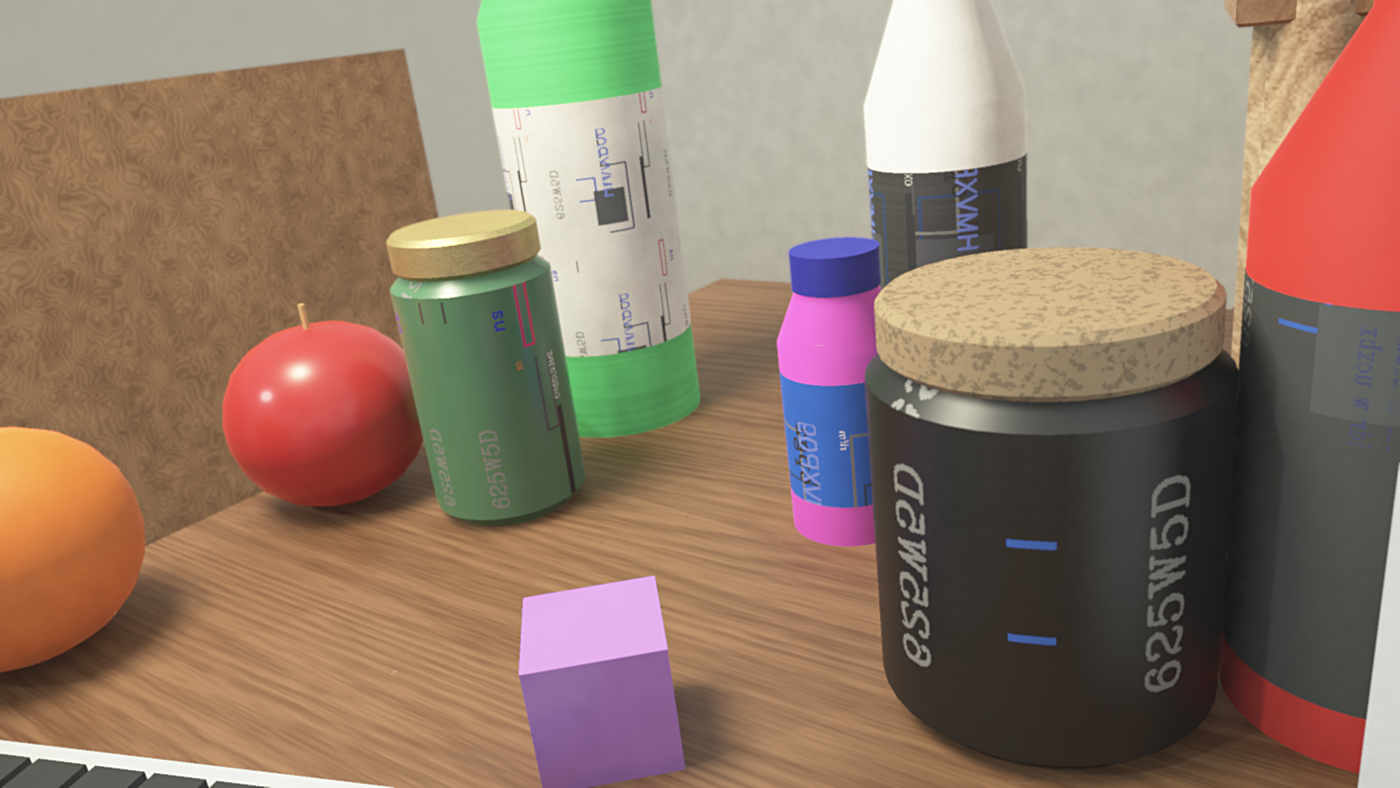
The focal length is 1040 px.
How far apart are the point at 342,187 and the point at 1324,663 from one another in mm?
770

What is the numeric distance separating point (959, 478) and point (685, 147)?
140.99 inches

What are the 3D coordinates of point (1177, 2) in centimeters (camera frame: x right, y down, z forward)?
(116.6, -95.6, 253.4)

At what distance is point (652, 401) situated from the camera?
1.573 ft

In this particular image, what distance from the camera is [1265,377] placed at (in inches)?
9.03

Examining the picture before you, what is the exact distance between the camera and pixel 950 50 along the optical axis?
1.207 feet

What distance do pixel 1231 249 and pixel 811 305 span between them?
267.6cm

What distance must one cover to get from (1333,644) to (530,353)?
0.872 ft

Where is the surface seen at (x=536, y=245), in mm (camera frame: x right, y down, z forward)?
(-61, -56, 389)

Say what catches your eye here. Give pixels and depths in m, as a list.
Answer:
- bottle (830,387): 0.341 m
- jar (487,365): 0.379 m

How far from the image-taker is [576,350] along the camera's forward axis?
469 mm

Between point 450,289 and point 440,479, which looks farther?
point 440,479

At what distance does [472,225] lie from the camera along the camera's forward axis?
1.268ft

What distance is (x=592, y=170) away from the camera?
43.9 centimetres

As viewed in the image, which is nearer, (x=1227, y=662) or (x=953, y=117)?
(x=1227, y=662)

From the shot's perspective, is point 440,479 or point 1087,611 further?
point 440,479

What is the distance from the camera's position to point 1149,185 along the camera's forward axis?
2721mm

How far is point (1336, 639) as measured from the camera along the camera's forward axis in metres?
0.230
